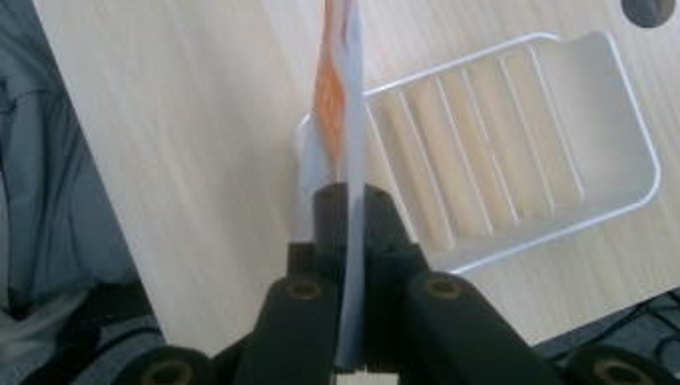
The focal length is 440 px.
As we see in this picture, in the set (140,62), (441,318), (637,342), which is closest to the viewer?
(441,318)

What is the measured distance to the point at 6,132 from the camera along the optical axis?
39.3cm

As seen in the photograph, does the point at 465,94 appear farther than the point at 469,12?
No

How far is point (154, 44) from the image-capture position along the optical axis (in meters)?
0.368

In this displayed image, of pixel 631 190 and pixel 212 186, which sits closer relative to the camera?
pixel 631 190

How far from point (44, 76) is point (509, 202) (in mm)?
443

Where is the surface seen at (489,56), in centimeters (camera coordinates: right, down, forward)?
(11.2, -10.3, 33.4)

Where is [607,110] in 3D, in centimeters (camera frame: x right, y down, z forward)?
(19.2, -5.9, 32.5)

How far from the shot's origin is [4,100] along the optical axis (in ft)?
1.297

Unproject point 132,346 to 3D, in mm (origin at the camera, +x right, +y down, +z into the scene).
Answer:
(-482, 356, 973)

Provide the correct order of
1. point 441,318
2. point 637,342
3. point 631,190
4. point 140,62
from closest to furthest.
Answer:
1. point 441,318
2. point 631,190
3. point 140,62
4. point 637,342

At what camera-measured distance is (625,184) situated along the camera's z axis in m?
0.327

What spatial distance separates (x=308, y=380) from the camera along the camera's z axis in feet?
0.175

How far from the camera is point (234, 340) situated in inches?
14.79

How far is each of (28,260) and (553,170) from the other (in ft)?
1.606

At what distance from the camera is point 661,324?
1117mm

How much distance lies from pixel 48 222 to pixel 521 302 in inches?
18.18

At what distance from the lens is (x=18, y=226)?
39.9 cm

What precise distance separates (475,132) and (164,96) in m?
0.261

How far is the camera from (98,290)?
20.02 inches

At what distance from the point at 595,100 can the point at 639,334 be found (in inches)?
40.96

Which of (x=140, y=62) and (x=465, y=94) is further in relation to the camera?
(x=140, y=62)

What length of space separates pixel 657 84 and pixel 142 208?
47.0cm
